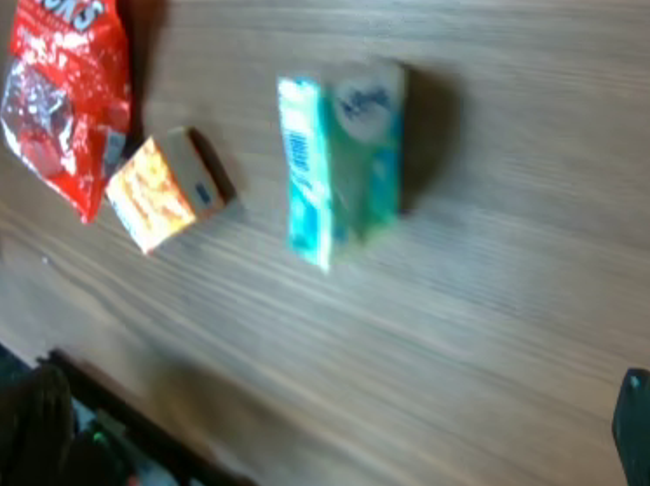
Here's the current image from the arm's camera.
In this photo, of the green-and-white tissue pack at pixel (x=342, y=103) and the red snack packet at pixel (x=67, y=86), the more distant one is the red snack packet.
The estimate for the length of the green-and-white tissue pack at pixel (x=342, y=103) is 3 inches.
